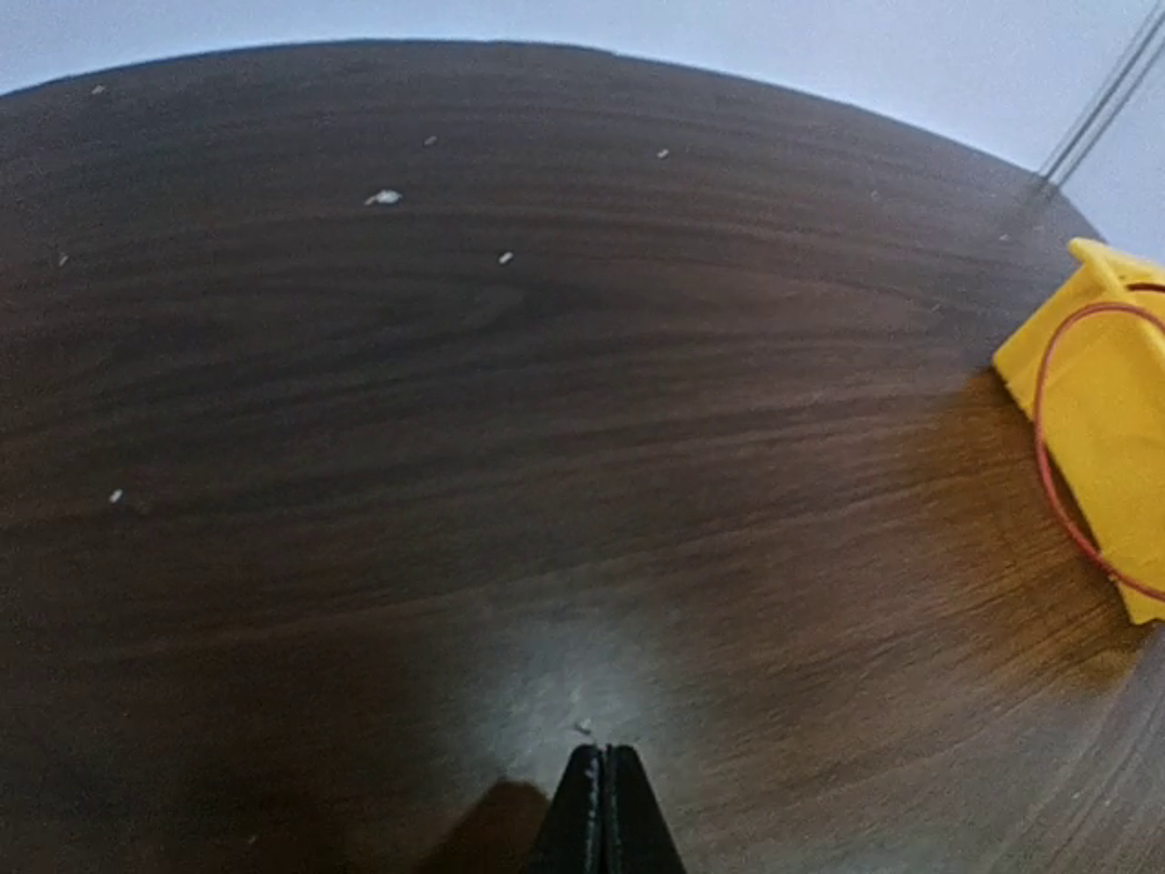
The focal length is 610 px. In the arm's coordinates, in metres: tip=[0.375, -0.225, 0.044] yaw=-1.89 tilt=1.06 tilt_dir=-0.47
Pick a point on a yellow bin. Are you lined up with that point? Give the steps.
Yellow bin: at (1105, 368)
Going straight down, the gripper lands at: (565, 785)
Offset right in the picture ≈ 0.211 m
Offset up in the picture ≈ 0.132 m
Picture right, in the arm's axes = (cos(yaw), sin(yaw)) = (cos(-1.89), sin(-1.89)) = (-0.314, -0.949)
Picture up, in the arm's axes = (-sin(yaw), cos(yaw)) = (0.949, -0.314)
Move = offset right * picture right + offset up * picture up = 0.211 * (-0.314, -0.949) + 0.132 * (0.949, -0.314) = (0.059, -0.242) m
Target = tip + move = (0.375, -0.225) + (0.059, -0.242) = (0.434, -0.467) m
Distance to move = sqrt(0.059^2 + (-0.242)^2) = 0.249 m
Lined up (within 0.02 m)? 0.249 >= 0.02, so no
